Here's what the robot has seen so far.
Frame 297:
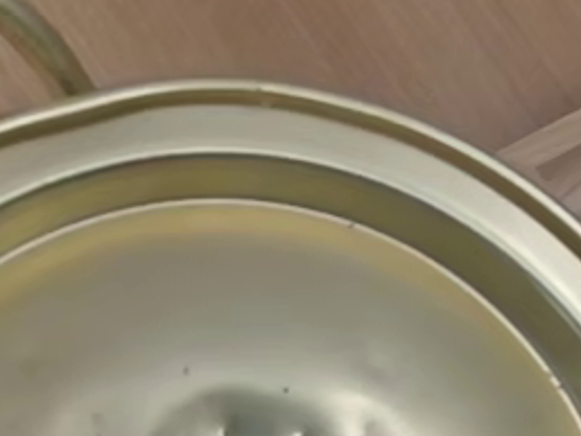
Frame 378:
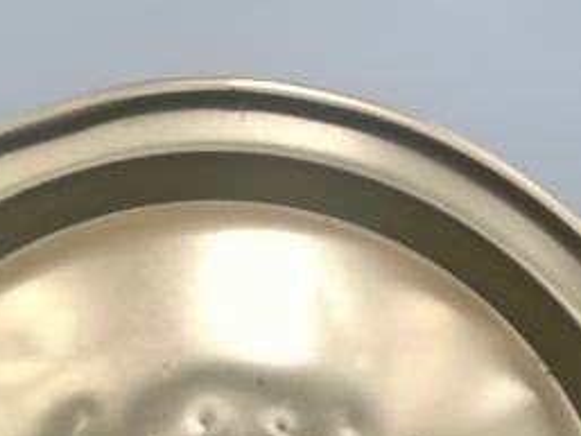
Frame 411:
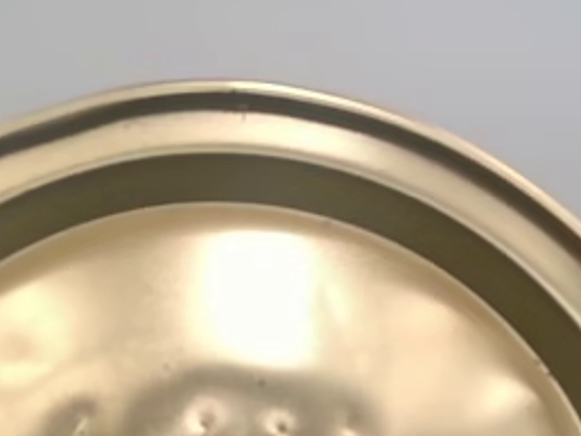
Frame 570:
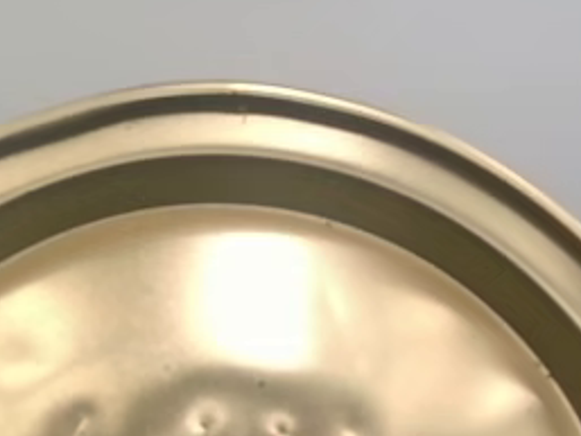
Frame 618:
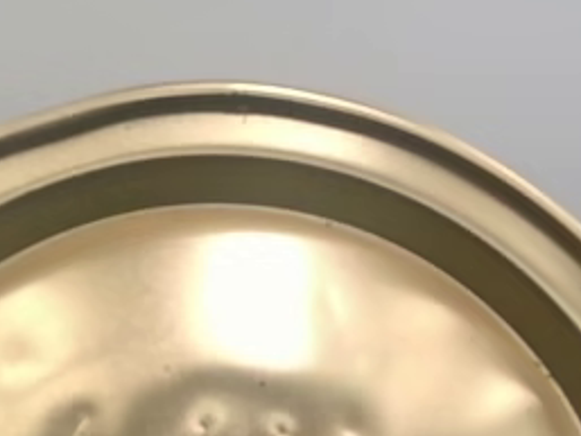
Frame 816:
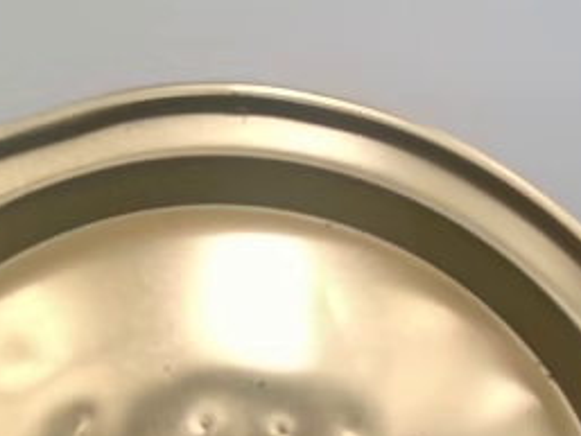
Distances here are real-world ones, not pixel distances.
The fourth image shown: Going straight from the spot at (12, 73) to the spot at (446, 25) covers 19.4 centimetres.
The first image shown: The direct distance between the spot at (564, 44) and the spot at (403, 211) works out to 12.9 centimetres.
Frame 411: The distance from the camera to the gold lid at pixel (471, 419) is 14.9 centimetres.
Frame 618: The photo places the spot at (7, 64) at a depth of 38.9 centimetres.
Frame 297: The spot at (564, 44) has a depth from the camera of 25.7 centimetres.
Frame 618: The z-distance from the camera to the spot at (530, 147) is 40.7 centimetres.
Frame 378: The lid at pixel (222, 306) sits 15.2 centimetres from the camera.
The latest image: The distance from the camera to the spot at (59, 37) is 39.3 centimetres.
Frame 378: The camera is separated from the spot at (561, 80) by 41.4 centimetres.
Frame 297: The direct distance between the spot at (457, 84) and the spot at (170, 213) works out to 12.3 centimetres.
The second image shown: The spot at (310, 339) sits 15.1 centimetres from the camera.
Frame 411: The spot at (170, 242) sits 15.8 centimetres from the camera.
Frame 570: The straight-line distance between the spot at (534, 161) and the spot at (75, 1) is 21.7 centimetres.
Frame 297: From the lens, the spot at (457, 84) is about 24.8 centimetres away.
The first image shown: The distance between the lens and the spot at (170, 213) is 15.2 centimetres.
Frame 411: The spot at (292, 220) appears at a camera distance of 16.1 centimetres.
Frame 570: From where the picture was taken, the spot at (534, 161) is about 40.5 centimetres away.
